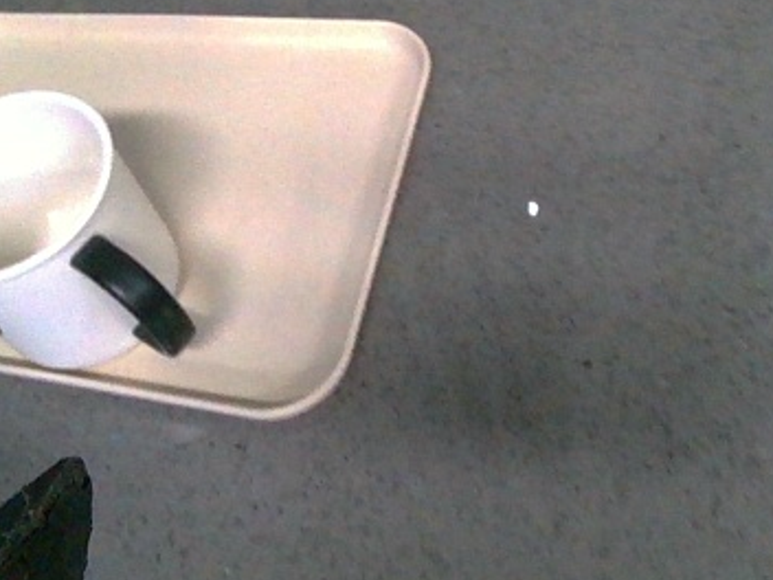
[request] If the gripper moved left, as seen from its wrist camera, would that carry it toward the handle?
1) yes 2) no
[reply] 1
[request] In standard pixel coordinates, does the mug have a larger x-coordinate than the handle?
1) yes 2) no
[reply] 2
[request] With 12 o'clock as straight ahead, which is closer to the direction of the mug for a viewer at the camera looking where it looks: 3 o'clock or 9 o'clock?
1) 9 o'clock 2) 3 o'clock
[reply] 1
